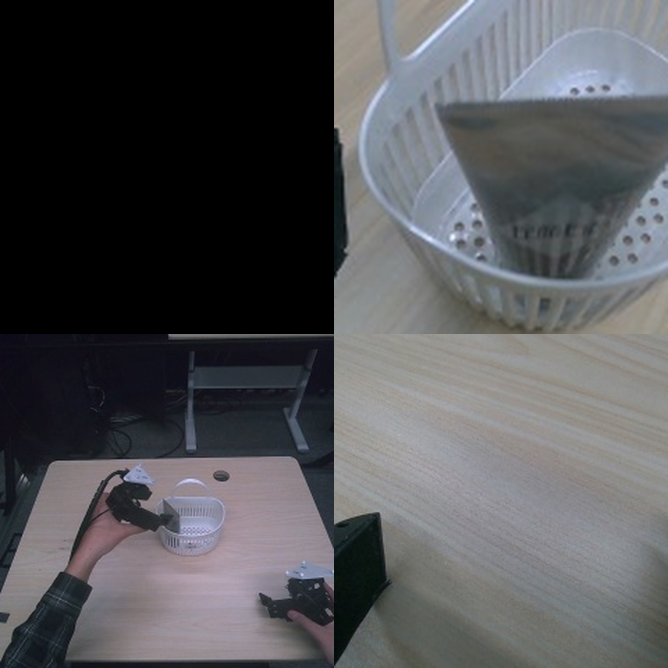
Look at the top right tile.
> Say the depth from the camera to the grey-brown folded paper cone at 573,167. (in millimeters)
137 millimeters
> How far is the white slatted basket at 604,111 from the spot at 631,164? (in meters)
0.023 meters
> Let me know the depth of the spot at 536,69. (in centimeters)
26.8 centimeters
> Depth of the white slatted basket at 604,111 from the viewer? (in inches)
4.8 inches
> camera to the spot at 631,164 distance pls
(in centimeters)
13.8 centimeters
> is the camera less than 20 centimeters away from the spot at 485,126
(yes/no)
Yes
